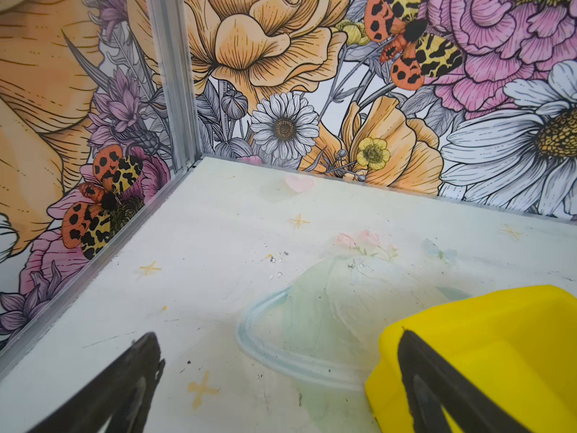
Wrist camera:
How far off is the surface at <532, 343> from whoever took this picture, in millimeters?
It's 229 mm away.
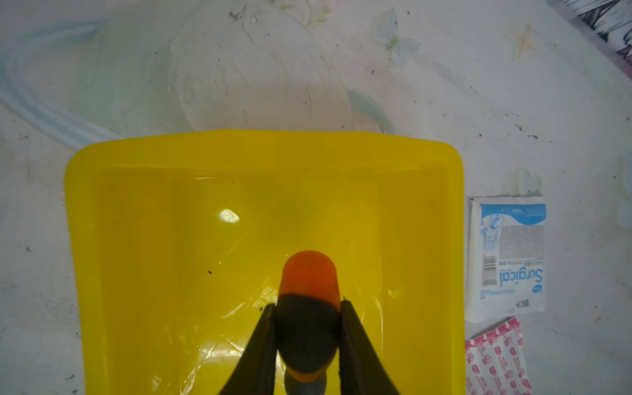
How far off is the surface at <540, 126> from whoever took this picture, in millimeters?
It's 231 mm away.
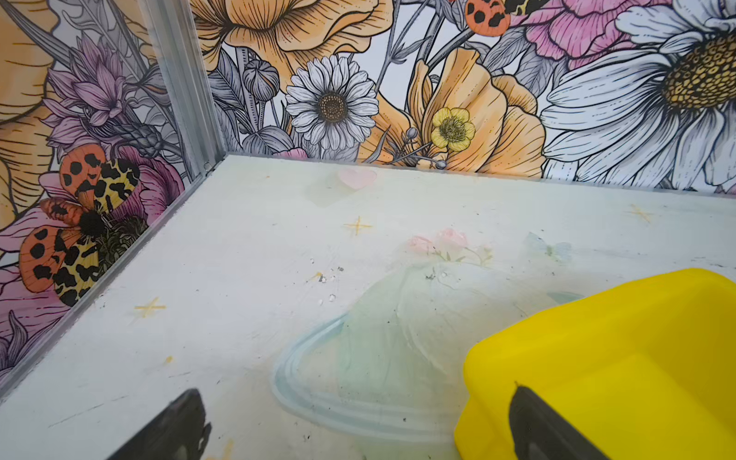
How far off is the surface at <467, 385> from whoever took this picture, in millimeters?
It's 138 mm away.
